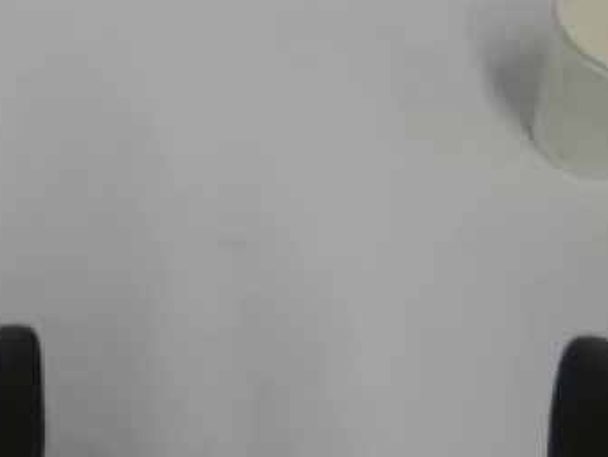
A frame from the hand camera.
**Estimate depth: point (493,384). [cm]**
36.8cm

**Depth to point (265,123), please. [cm]**
44.7cm

**How far is point (432,26) from me, looking through this camera? [cm]**
48.8cm

**What's the depth to point (119,398)? [cm]**
36.4cm

**i need the depth for point (432,324)
[cm]**
38.3cm

**Which is at less depth: point (263,141) or point (294,391)?**
point (294,391)

